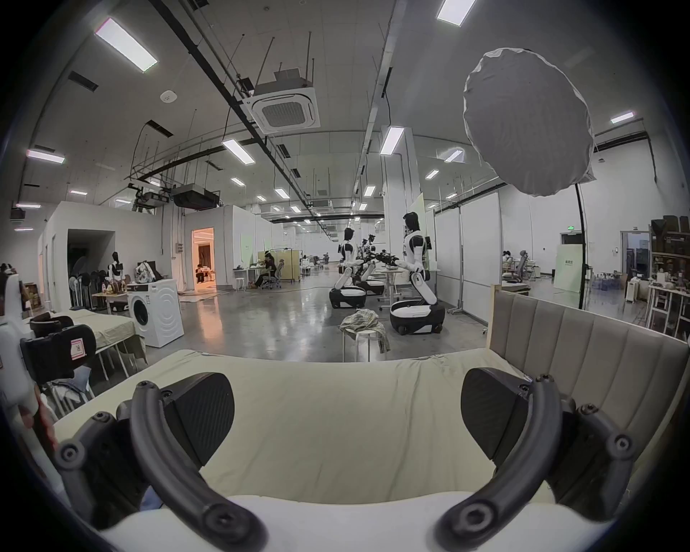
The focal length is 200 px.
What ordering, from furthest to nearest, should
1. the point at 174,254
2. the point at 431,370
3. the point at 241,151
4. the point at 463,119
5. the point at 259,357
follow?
the point at 174,254, the point at 463,119, the point at 241,151, the point at 259,357, the point at 431,370

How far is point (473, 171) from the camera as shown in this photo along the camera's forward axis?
7331 mm

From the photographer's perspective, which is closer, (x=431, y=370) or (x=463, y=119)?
(x=431, y=370)

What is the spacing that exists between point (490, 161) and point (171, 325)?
146.10 inches

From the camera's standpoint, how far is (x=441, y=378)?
2.580ft

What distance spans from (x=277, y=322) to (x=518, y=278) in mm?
5432

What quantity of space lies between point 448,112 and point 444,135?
1.437m

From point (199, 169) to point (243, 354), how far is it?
7.944 m

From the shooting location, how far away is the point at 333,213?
337.18 inches

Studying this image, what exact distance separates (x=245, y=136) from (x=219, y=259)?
14.192ft

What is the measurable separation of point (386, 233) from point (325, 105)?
417.8cm

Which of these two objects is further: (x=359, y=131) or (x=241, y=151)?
(x=359, y=131)

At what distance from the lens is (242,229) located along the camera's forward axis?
7.090 meters

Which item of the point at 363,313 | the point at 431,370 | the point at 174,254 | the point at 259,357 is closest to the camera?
the point at 431,370

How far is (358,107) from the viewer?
4.446 metres

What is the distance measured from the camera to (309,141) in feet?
20.169

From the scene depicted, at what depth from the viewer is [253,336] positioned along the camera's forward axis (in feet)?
8.405

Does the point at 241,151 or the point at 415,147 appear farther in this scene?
the point at 415,147

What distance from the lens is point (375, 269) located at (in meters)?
5.265

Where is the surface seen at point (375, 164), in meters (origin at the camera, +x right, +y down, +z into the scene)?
(1.143, -4.200, 6.927)

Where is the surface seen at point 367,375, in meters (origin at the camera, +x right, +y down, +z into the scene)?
(0.104, 0.466, 0.888)

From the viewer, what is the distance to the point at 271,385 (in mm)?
792

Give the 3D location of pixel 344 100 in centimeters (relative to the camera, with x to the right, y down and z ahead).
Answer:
(-1.4, -466.2, 412.7)
